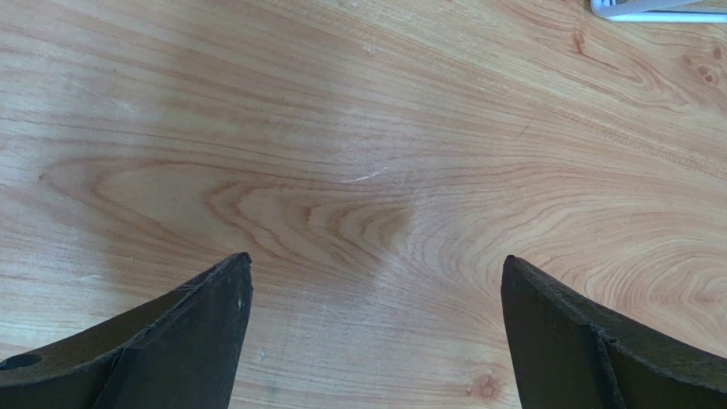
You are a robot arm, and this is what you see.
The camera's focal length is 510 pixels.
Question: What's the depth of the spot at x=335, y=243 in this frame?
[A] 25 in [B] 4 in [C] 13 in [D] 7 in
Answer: D

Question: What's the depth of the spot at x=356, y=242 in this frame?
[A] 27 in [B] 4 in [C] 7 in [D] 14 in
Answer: C

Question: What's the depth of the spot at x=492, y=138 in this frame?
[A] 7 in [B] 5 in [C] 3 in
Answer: A

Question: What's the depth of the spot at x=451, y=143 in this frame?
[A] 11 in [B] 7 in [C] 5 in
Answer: B

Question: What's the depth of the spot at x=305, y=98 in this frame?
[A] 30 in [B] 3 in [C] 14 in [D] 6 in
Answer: D

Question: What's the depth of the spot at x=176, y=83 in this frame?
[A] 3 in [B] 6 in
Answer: B

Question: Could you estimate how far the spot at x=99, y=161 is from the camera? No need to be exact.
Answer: 6 in.

